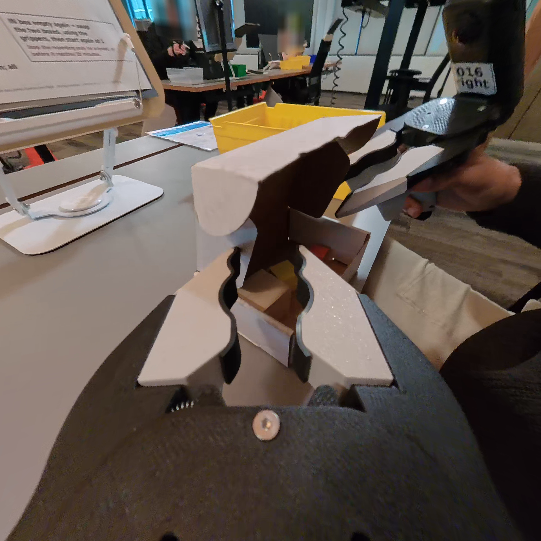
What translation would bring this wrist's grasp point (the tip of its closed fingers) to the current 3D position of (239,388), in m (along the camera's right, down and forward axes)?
(-0.025, 0.110, 0.031)

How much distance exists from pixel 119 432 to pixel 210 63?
123.11 inches

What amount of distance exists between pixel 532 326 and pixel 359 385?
281 millimetres

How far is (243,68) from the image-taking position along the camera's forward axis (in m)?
2.655

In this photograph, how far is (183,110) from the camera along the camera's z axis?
2348 millimetres

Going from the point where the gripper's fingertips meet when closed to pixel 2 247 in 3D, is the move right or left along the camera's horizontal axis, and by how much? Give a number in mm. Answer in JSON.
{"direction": "left", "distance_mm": 371}

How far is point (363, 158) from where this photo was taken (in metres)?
0.237

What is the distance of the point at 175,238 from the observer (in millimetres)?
329

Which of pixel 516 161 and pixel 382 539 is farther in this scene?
pixel 516 161

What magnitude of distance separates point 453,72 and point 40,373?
45.2 centimetres

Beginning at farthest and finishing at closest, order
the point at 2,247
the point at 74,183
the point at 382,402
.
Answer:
the point at 74,183 → the point at 2,247 → the point at 382,402

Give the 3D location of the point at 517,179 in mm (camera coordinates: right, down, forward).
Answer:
(257, -94, 236)

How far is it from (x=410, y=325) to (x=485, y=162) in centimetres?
19.7

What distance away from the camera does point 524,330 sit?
222mm

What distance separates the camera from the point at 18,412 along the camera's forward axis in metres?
0.171

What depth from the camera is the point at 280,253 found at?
25.2 centimetres

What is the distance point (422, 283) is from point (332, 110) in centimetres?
40.1

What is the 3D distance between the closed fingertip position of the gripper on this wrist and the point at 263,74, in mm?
3561

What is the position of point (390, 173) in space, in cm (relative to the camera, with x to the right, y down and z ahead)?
(11.0, -8.9, 20.8)

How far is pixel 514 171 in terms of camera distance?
235mm

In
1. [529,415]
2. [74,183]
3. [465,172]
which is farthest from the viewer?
[74,183]

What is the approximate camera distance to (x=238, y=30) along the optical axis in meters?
2.089

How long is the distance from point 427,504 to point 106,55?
1.572 ft

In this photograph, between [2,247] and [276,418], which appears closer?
[276,418]

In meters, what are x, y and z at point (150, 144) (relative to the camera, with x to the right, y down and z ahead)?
(-0.340, -0.356, 0.644)

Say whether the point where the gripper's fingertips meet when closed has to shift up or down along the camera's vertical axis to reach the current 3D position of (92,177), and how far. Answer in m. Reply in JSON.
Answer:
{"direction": "up", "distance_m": 0.182}
